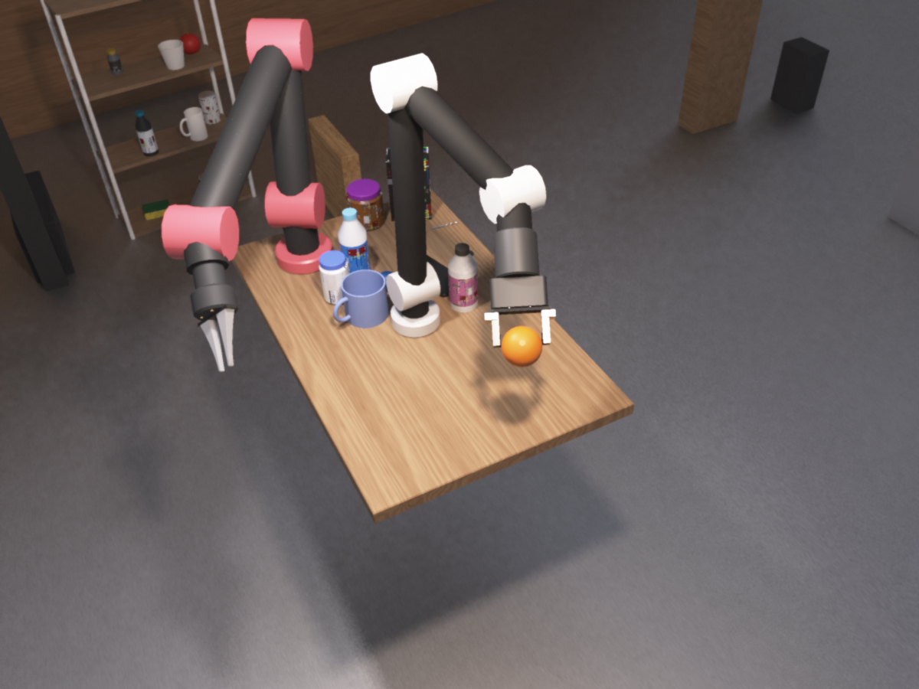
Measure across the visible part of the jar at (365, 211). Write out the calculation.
Physical span ≈ 12.0 cm
Edges: (362, 179), (368, 230)
Apparent span = √((368 − 362)² + (230 − 179)²) = 51 px
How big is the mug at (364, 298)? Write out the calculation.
Physical span ≈ 12.6 cm
Edges: (356, 326), (373, 270)
Apparent span = √((373 − 356)² + (326 − 270)²) = 59 px
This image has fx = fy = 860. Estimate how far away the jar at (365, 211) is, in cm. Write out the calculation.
Distance = focal length × physical span ÷ apparent span = 860 × 12.0 ÷ 51 = 202.4 cm
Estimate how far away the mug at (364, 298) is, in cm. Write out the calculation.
Distance = focal length × physical span ÷ apparent span = 860 × 12.6 ÷ 59 = 183.7 cm
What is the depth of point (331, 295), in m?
1.827
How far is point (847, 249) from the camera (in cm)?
329.6
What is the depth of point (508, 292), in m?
1.393
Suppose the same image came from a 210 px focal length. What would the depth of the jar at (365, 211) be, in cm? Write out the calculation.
Distance = focal length × physical span ÷ apparent span = 210 × 12.0 ÷ 51 = 49.4 cm
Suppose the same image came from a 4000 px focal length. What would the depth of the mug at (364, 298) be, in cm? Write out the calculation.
Distance = focal length × physical span ÷ apparent span = 4000 × 12.6 ÷ 59 = 854.2 cm
